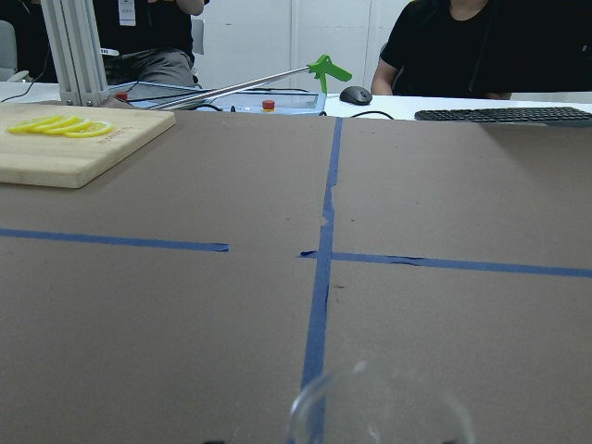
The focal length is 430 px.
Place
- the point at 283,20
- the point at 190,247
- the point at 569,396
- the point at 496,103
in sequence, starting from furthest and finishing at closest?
the point at 283,20
the point at 496,103
the point at 190,247
the point at 569,396

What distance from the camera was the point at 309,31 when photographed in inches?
93.52

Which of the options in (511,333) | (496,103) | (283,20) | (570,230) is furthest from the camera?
(283,20)

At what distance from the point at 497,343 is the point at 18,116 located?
0.62m

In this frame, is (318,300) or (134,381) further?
(318,300)

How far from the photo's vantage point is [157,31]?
5.139ft

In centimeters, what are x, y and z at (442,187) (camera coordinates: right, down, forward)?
(14.8, -3.5, 43.3)

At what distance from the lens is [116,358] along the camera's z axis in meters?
0.23

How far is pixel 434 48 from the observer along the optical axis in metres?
1.48

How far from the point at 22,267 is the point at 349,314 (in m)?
0.23

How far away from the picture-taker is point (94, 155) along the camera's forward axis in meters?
0.44

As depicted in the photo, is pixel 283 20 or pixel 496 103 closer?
pixel 496 103

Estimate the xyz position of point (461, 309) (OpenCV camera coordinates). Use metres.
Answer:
(0.103, 0.054, 0.265)

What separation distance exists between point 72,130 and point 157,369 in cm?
38.6

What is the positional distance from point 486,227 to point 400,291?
5.04 inches

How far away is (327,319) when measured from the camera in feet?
0.83

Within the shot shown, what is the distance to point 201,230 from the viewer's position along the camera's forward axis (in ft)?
1.14

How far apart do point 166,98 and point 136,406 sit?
980mm

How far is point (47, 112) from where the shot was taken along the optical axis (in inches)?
23.37

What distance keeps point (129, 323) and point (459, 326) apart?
7.58 inches

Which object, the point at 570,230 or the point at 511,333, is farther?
the point at 570,230

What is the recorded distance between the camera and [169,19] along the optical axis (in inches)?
62.43

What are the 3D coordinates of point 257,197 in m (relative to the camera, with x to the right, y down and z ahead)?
(-0.037, -0.023, 0.402)
